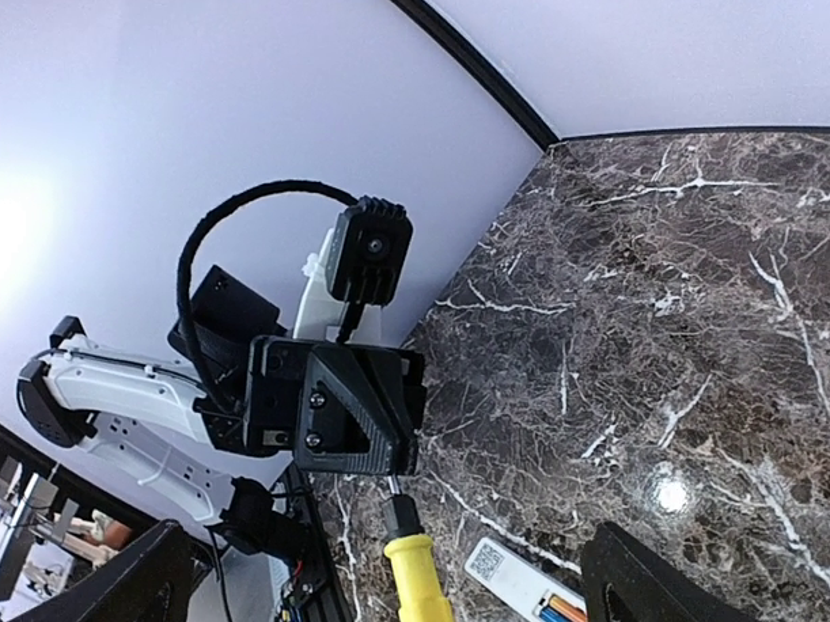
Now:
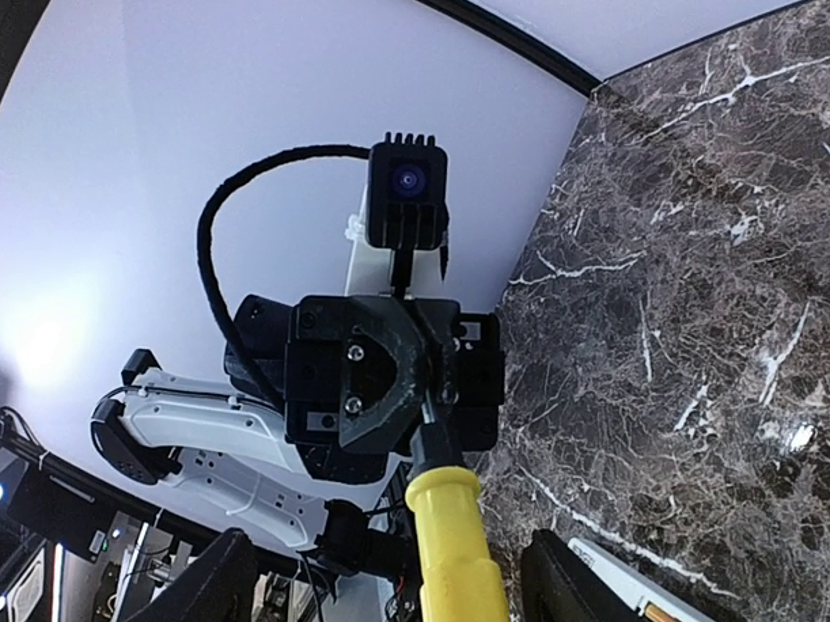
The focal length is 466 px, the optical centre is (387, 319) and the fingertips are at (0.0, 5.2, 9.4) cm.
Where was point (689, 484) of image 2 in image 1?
[591, 502]
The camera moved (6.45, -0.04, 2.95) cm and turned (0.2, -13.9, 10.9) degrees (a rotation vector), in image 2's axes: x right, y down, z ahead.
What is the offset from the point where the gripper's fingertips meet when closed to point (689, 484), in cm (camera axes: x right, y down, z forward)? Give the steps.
In image 1: (591, 502)
Lens distortion: too large to triangulate
Estimated depth ≈ 24.9 cm
Right of the camera ≈ 19.8 cm
Down from the camera ≈ 10.8 cm
Offset = (right, down, depth) - fingertips = (19.8, 10.8, 24.9) - (0.0, 5.2, 9.4) = (19.8, 5.6, 15.5) cm
Would the fingertips close on that exact spot? no
